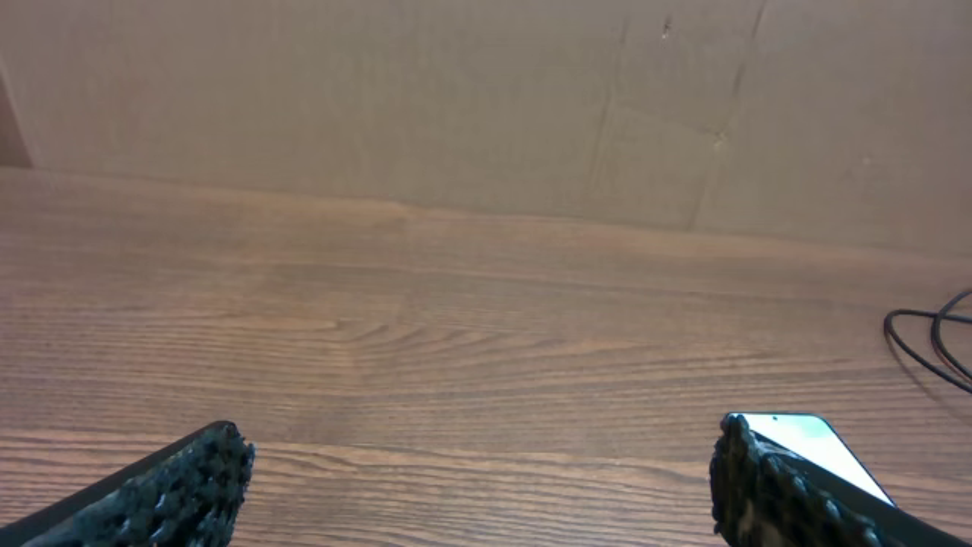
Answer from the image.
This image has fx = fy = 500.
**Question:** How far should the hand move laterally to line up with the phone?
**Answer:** 212 mm right

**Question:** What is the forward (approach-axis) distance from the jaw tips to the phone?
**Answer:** 180 mm

